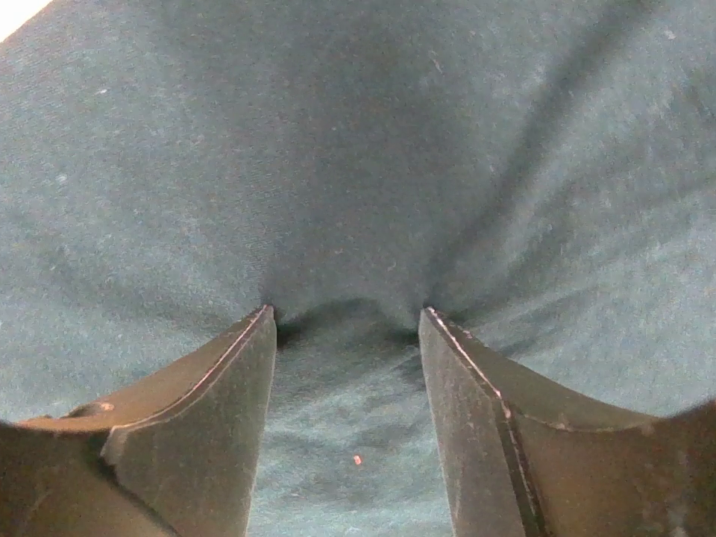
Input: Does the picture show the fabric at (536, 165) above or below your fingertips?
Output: Above.
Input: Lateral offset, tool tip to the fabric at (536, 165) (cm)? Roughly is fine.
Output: 5 centimeters to the right.
